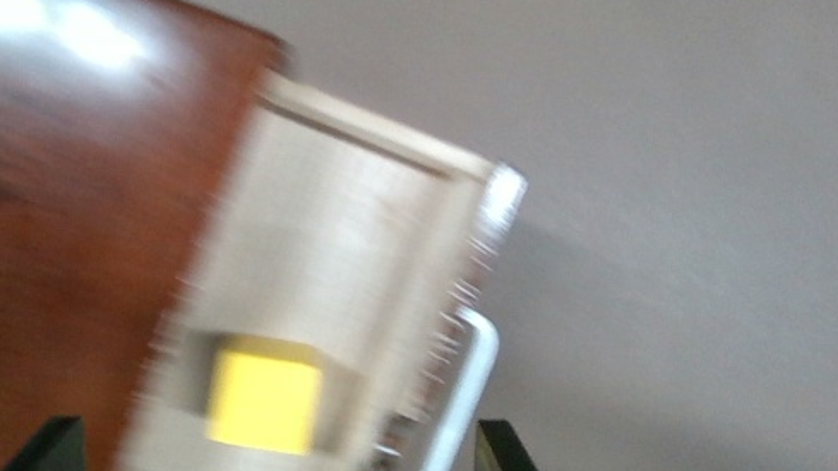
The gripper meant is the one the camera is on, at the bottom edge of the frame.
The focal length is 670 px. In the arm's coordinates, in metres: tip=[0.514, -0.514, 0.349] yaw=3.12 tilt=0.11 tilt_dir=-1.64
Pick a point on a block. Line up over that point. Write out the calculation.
Block: at (266, 403)
Where the gripper would land: (303, 311)
Error right in the image ≈ -0.020 m
Error up in the image ≈ -0.042 m
Image right, in the arm's axes = (cos(yaw), sin(yaw)) = (cos(3.12), sin(3.12)) = (-1.000, 0.022)
Image up, in the arm's axes = (-sin(yaw), cos(yaw)) = (-0.022, -1.000)
Move = error right × image right + error up × image up = -0.020 × (-1.000, 0.022) + (-0.042) × (-0.022, -1.000) = (0.021, 0.042) m
Goal = tip + move = (0.514, -0.514) + (0.021, 0.042) = (0.535, -0.472) m
Distance to move = √(0.021² + 0.042²) = 0.047 m
Lined up to begin with (within 0.02 m)? 0.047 ≥ 0.02, so no
